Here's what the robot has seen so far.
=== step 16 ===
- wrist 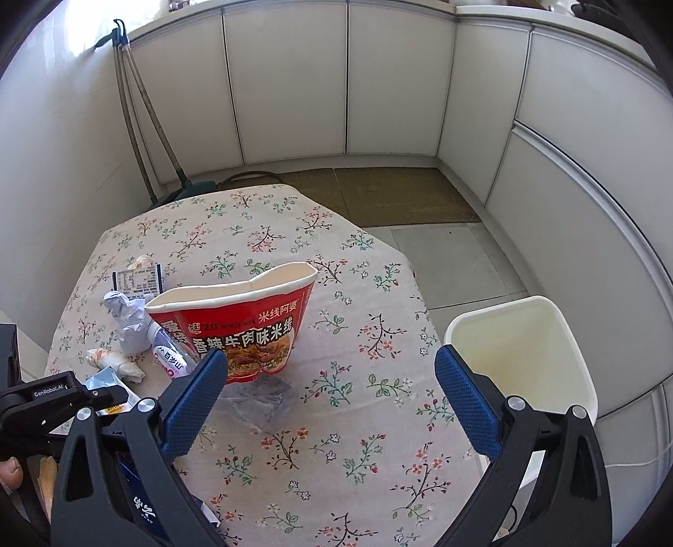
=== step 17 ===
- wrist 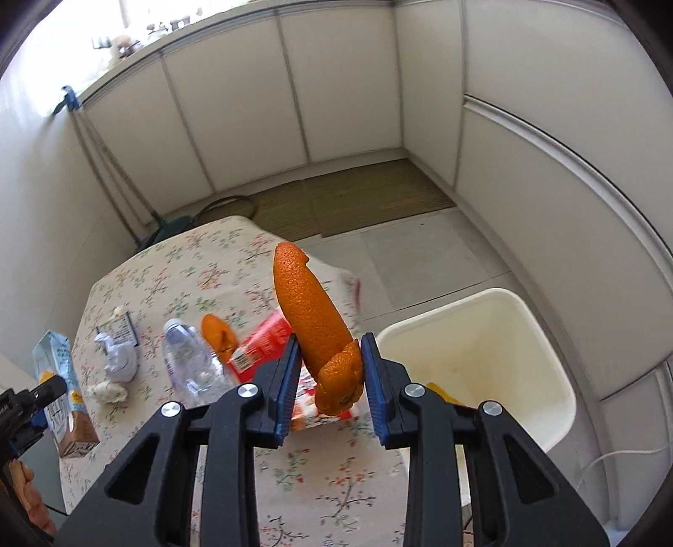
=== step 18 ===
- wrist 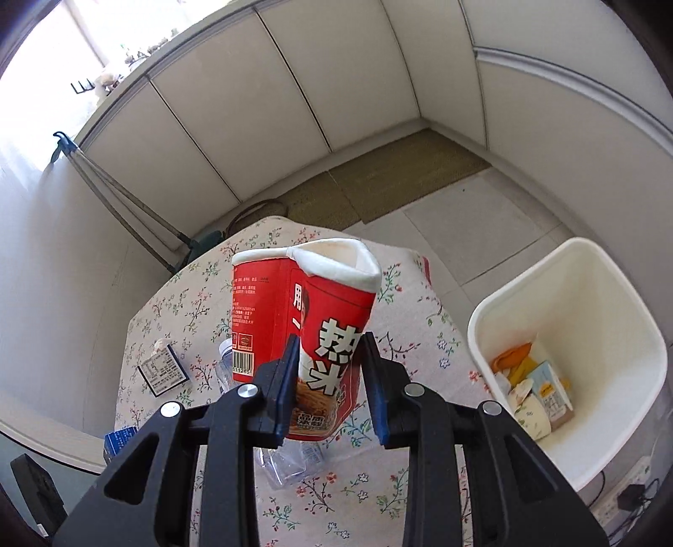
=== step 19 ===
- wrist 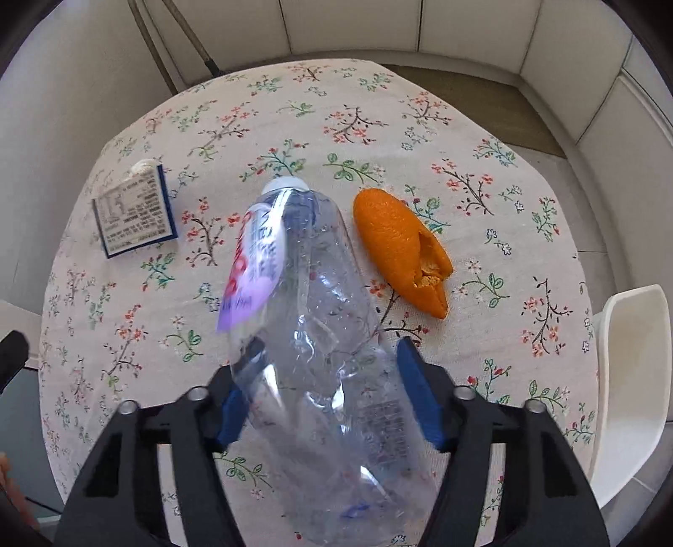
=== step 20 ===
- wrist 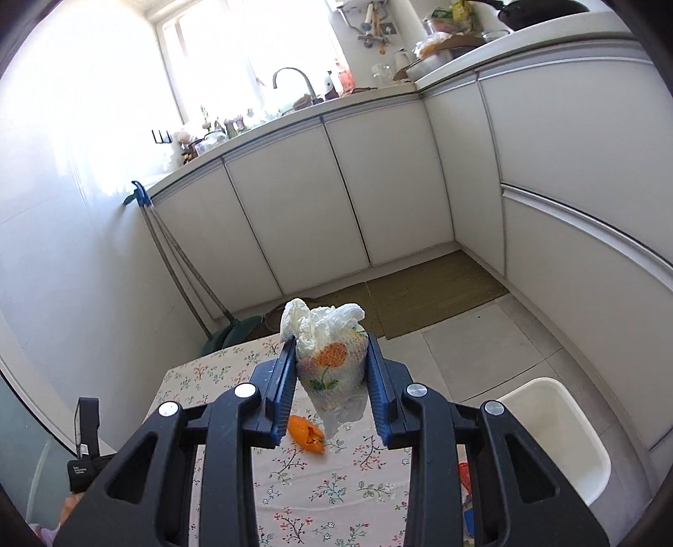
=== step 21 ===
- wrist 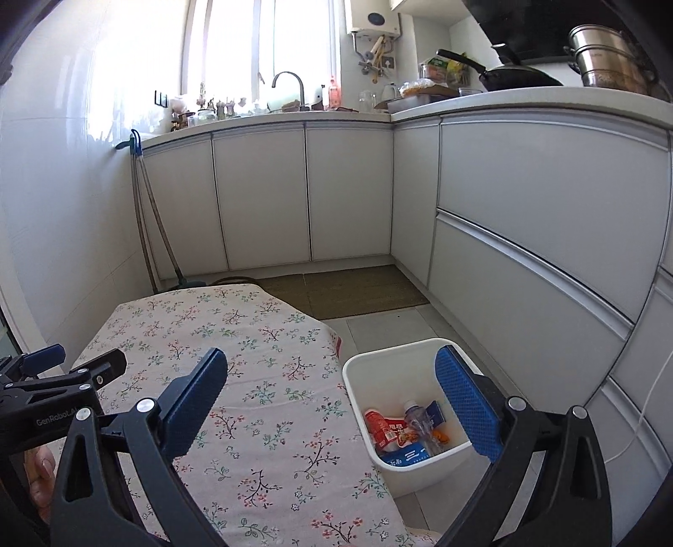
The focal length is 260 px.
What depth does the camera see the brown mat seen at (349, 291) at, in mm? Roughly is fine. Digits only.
1142
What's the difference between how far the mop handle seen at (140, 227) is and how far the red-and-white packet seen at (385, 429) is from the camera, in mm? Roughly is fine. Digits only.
389
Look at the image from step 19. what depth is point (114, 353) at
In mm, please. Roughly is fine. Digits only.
152
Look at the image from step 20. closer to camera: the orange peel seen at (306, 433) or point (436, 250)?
orange peel seen at (306, 433)
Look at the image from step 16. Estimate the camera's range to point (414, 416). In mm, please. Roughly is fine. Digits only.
216
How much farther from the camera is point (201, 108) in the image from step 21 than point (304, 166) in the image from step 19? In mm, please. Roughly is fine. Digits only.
1005
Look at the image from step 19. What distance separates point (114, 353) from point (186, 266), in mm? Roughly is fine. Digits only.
105
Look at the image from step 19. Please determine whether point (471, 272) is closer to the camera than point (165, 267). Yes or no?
yes
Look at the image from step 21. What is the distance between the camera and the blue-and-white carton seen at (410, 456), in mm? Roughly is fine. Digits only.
395
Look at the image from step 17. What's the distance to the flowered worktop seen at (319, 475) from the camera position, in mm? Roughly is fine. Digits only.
203
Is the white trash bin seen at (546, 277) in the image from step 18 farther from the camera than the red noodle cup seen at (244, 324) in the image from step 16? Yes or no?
yes
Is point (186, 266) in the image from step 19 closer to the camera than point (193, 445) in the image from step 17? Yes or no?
no
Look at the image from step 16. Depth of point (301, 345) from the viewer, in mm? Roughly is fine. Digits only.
268
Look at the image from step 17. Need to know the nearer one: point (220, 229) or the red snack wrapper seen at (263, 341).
red snack wrapper seen at (263, 341)
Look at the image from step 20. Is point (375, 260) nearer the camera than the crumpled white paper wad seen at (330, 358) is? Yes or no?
no
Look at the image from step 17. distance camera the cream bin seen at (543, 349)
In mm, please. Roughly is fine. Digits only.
238
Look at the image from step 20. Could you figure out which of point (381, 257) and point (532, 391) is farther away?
point (381, 257)
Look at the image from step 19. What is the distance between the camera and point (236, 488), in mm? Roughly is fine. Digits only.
117
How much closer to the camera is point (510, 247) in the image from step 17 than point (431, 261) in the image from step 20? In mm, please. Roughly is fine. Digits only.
570
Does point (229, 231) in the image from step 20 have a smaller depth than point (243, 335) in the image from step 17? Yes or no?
no
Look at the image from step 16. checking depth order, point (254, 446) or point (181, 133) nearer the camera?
point (254, 446)
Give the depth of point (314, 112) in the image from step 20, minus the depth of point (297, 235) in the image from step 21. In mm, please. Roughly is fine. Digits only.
-386
